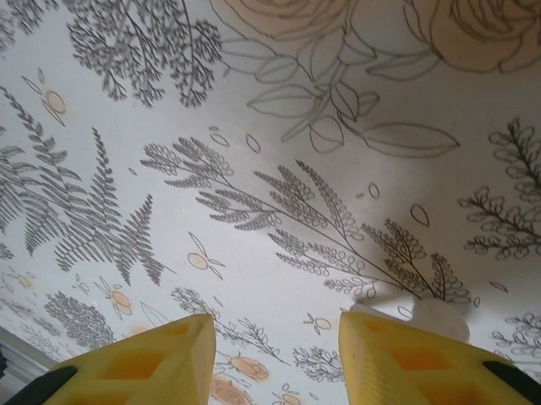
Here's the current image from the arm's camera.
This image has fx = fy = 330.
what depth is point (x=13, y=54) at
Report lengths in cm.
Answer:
10.5 cm.
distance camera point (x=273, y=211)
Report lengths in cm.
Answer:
10.1 cm.
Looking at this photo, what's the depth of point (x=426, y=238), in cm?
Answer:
8.7 cm.
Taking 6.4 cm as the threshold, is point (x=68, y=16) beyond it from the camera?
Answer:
Yes.
